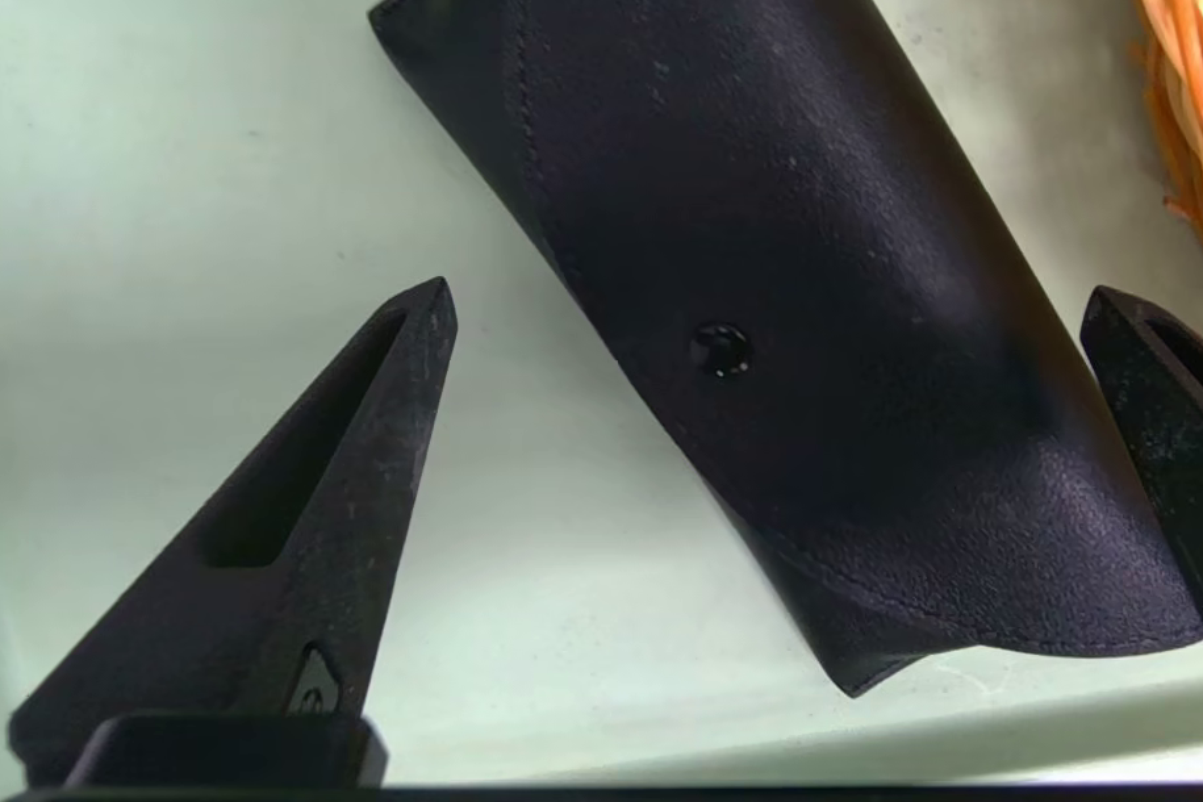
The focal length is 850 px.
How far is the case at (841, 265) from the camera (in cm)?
13.8
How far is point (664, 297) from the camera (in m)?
0.137
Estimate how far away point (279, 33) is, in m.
0.160
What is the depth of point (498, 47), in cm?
13.5
